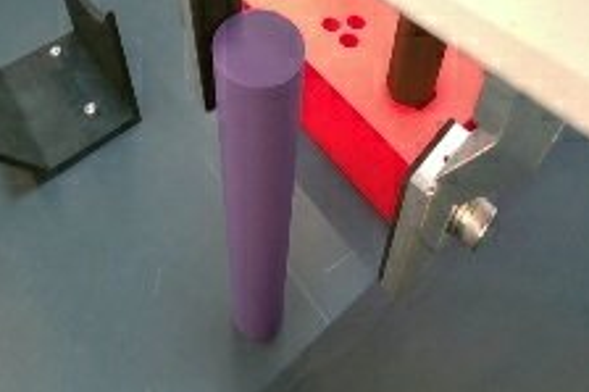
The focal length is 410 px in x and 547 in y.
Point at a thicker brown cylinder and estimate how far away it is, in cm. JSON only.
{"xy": [416, 59], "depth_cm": 25.8}
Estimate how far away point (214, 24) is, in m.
0.146
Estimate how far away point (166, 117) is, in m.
0.347
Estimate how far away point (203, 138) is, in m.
0.336
